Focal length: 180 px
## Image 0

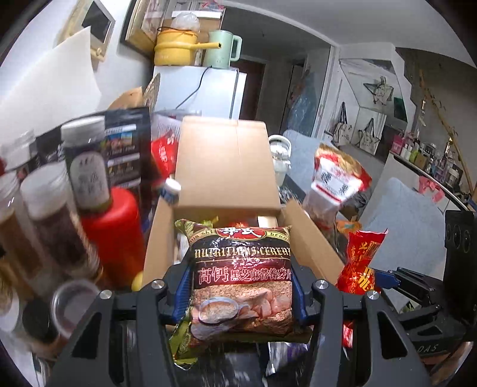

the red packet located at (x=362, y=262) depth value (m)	0.13
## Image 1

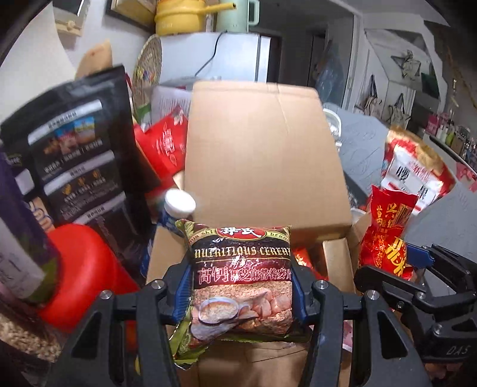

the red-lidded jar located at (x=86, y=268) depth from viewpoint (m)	0.09
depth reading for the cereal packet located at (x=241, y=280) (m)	0.07
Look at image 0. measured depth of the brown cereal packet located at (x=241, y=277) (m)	0.08
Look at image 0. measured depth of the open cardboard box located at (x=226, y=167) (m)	0.40
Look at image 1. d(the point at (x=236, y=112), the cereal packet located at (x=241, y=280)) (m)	0.24
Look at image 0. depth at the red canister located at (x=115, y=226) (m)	0.20
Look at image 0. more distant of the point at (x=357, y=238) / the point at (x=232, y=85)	point at (x=232, y=85)
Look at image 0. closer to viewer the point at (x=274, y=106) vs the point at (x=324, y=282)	point at (x=324, y=282)
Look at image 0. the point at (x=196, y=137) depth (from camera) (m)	0.41
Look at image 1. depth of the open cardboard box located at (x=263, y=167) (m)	0.23
